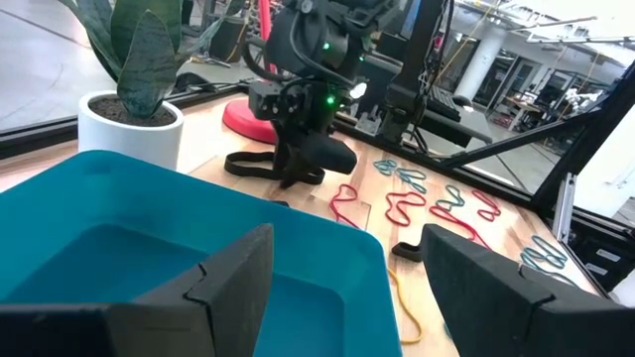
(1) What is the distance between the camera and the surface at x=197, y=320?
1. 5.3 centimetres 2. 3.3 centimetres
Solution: 1
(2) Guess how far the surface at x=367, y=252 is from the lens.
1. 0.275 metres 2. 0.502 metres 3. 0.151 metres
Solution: 1
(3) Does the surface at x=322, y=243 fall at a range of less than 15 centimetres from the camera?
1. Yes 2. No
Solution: 2
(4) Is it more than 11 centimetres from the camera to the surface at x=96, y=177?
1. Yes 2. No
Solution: 1
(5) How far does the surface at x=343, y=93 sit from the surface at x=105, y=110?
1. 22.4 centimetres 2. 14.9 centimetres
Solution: 1
